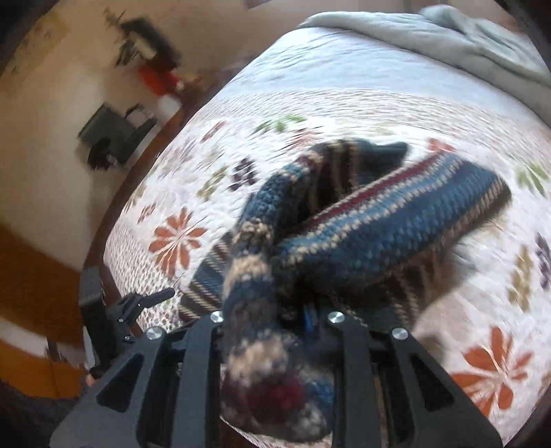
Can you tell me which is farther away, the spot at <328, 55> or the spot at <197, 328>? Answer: the spot at <328, 55>
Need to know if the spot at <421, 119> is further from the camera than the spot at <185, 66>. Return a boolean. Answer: false
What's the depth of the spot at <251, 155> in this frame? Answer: 43.5 cm
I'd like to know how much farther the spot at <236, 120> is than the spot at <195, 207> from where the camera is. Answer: 13.1 cm
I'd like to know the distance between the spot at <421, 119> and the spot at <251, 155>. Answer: 37.3 cm
